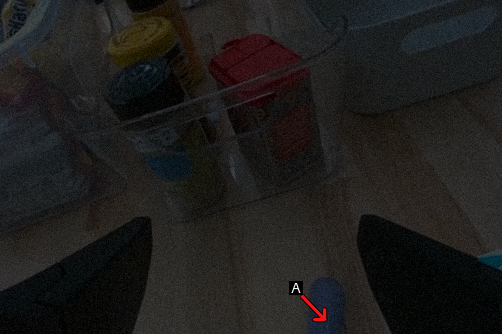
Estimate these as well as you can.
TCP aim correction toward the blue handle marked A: 45 millimetres right, then 87 millimetres down.
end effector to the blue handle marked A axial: 58 millimetres.
